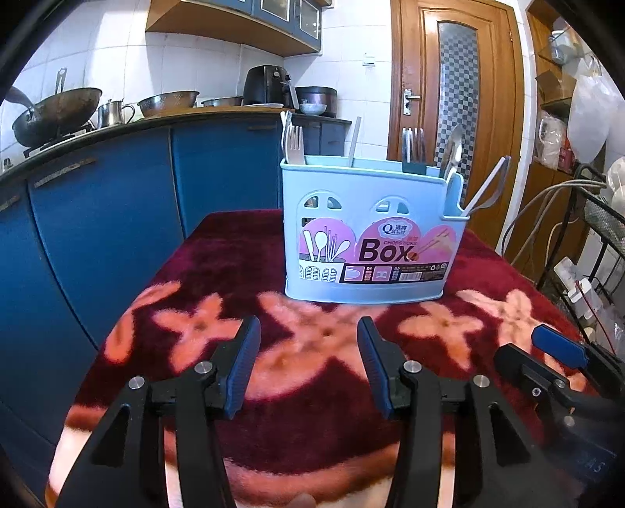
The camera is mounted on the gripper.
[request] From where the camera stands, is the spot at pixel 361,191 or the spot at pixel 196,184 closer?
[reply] spot at pixel 361,191
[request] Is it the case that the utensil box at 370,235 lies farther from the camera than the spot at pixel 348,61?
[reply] nope
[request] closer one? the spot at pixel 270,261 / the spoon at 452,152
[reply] spoon at 452,152
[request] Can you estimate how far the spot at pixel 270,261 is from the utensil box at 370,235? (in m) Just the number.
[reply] 0.155
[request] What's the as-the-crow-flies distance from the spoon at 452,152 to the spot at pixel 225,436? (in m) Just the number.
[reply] 0.337
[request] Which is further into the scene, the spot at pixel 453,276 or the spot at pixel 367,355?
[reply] spot at pixel 453,276
